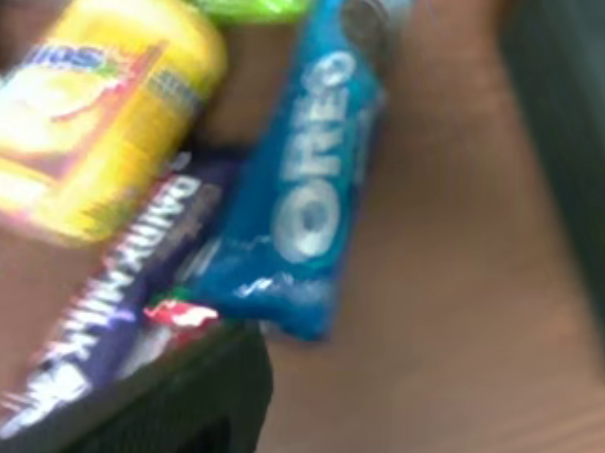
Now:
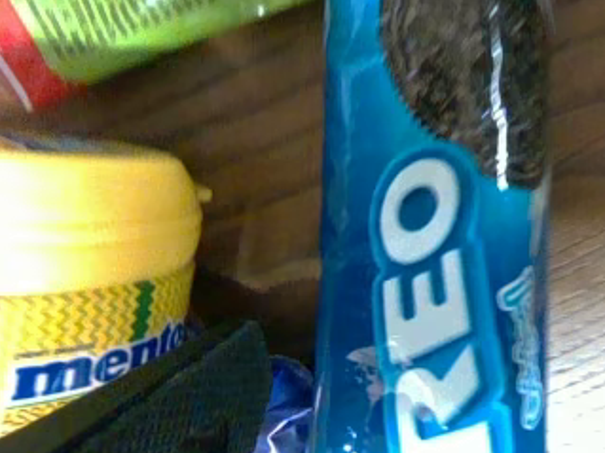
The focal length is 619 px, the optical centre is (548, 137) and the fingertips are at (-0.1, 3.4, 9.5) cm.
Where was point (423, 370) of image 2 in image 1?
[321, 127]
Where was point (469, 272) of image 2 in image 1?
[350, 98]
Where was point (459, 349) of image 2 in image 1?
[337, 126]
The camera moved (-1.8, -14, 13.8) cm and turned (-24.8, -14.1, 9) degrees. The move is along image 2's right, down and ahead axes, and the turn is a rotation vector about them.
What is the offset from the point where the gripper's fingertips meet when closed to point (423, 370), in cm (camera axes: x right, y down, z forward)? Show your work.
Same point in image 1: (321, 127)
Lens distortion: small
With the camera's turn undone = (321, 127) rotated by (24.8, 14.1, -9) degrees = (451, -125)
Disparity in y = -125 - 370 = -495 px
Pixels from centre = -125 - 137 = -262 px
Depth = (focal length * move down - pixels from centre * move ahead) / disparity = (619 * (-14) - (-262) * 13.8) / (-495) = (-8666 - (-3615.6)) / (-495) = -5050.4 / (-495) = 10.2 cm
Right of the camera = (x - centre x) * depth / focal length = (423 - 548) * 10.2 / 619 = -2.1 cm
Down from the camera = (y - centre y) * depth / focal length = (370 - 137) * 10.2 / 619 = 3.8 cm
From the fingertips = (right, down, depth) - fingertips = (-2.1, 3.8, 10.2) - (-0.1, 3.4, 9.5) = (-2.0, 0.4, 0.7) cm
Is that point where the fingertips would close? yes
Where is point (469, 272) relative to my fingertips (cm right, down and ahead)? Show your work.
Same point in image 1: (350, 98)
Lens distortion: small
With the camera's turn undone = (350, 98) rotated by (24.8, 14.1, -9) degrees = (471, -164)
Disparity in y = -164 - 272 = -436 px
Pixels from centre = -164 - 137 = -301 px
Depth = (focal length * move down - pixels from centre * move ahead) / disparity = (619 * (-14) - (-301) * 13.8) / (-436) = (-8666 - (-4153.8)) / (-436) = -4512.2 / (-436) = 10.3 cm
Right of the camera = (x - centre x) * depth / focal length = (469 - 548) * 10.3 / 619 = -1.3 cm
Down from the camera = (y - centre y) * depth / focal length = (272 - 137) * 10.3 / 619 = 2.2 cm
From the fingertips = (right, down, depth) - fingertips = (-1.3, 2.2, 10.3) - (-0.1, 3.4, 9.5) = (-1.2, -1.2, 0.8) cm
Is that point where the fingertips would close? maybe
